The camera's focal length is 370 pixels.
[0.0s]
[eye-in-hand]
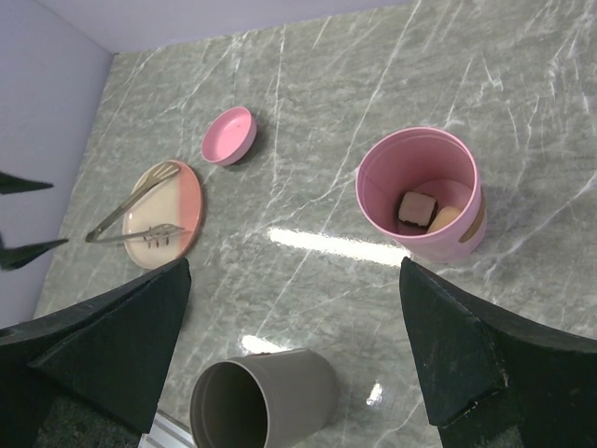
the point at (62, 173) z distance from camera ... 895 mm
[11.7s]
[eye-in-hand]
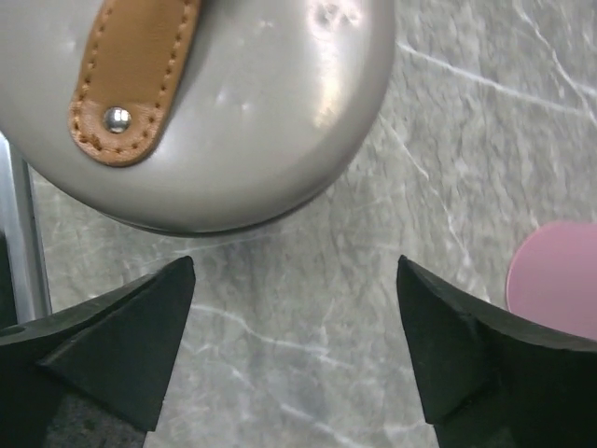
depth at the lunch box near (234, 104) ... 85 mm
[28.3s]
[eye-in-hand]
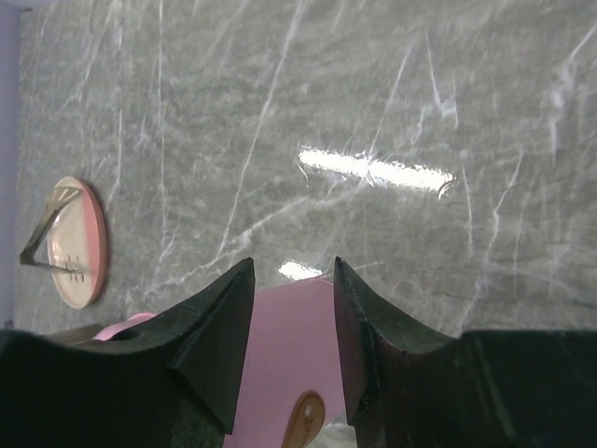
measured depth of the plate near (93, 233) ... 538 mm
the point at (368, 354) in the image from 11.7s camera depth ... 271 mm
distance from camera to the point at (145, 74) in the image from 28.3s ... 452 mm
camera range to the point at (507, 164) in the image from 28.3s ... 212 mm
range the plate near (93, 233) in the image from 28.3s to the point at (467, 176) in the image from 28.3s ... 519 mm
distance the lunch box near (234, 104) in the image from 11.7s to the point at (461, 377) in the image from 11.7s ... 83 mm
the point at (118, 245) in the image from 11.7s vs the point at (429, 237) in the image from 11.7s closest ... The point at (118, 245) in the image from 11.7s
